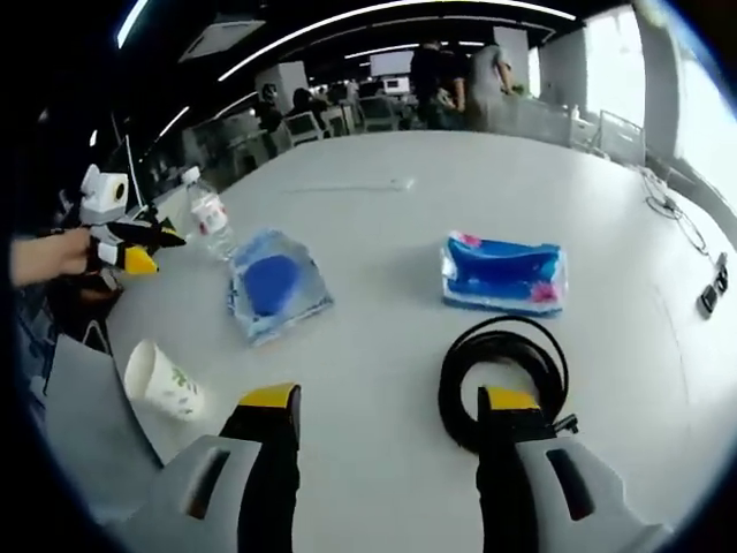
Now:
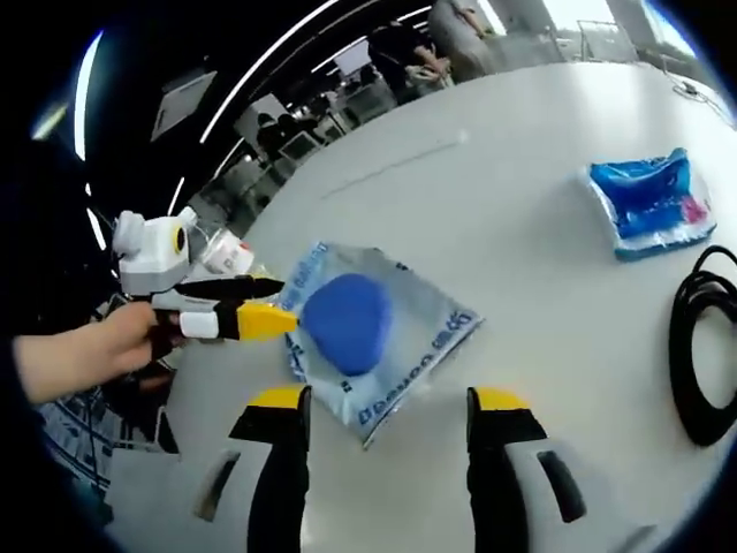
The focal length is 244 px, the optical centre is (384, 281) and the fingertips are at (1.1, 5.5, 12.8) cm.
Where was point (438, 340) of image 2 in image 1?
[310, 308]
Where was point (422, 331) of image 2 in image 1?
[304, 302]
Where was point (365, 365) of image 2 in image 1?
[268, 311]
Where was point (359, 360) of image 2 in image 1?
[267, 307]
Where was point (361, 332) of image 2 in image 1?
[273, 291]
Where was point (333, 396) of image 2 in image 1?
[246, 323]
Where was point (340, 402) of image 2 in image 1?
[248, 326]
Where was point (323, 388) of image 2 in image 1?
[241, 317]
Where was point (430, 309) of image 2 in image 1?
[314, 292]
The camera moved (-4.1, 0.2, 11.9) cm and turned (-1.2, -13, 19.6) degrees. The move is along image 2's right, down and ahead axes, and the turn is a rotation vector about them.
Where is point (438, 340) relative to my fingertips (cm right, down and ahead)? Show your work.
Match in image 1: (310, 308)
Lens distortion: too large to triangulate
Depth ≈ 14.3 cm
Right of the camera ≈ 3.3 cm
Down from the camera ≈ 3.6 cm
Offset = (right, down, depth) - fingertips = (3.3, 3.6, 14.3) - (1.1, 5.5, 12.8) = (2.2, -1.9, 1.5) cm
Between the fingers? no
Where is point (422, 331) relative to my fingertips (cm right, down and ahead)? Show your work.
Match in image 1: (304, 302)
Lens distortion: too large to triangulate
Depth ≈ 15.7 cm
Right of the camera = (x - centre x) · depth / focal length = (422 - 384) · 15.7 / 244 = 2.4 cm
Down from the camera = (y - centre y) · depth / focal length = (331 - 281) · 15.7 / 244 = 3.2 cm
Offset = (right, down, depth) - fingertips = (2.4, 3.2, 15.7) - (1.1, 5.5, 12.8) = (1.3, -2.3, 2.9) cm
Between the fingers? no
